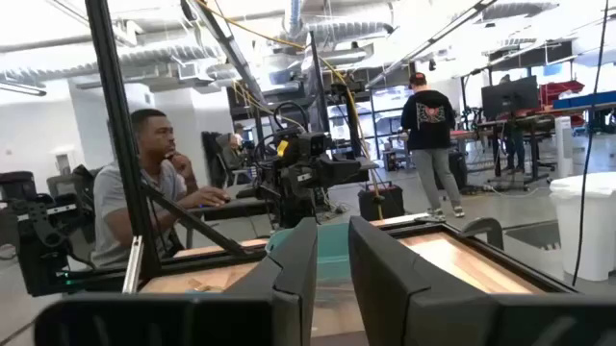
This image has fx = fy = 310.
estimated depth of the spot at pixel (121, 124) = 0.7 m
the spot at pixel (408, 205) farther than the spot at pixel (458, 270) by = 3.0 m
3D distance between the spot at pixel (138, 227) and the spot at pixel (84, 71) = 4.2 m
